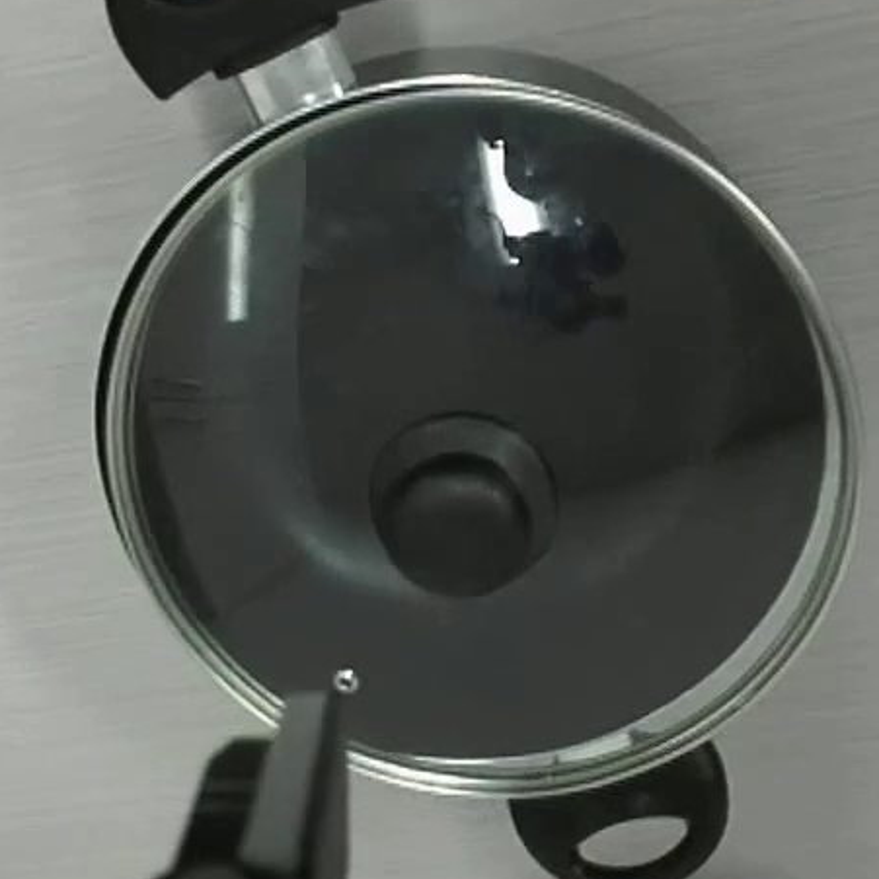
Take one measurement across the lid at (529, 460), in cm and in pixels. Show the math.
True size ≈ 24.5 cm
Endpoints: (145, 257), (817, 612)
Apparent size = √((817 − 145)² + (612 − 257)²) = 760 px
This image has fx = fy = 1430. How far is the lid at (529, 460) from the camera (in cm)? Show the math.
Distance = focal length × true size / apparent size = 1430 × 24.5 / 760 = 46.1 cm
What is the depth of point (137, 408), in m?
0.472
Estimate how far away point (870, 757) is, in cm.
64.8
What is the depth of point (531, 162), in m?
0.425
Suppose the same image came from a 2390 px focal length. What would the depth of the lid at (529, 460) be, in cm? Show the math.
Distance = focal length × true size / apparent size = 2390 × 24.5 / 760 = 77.0 cm
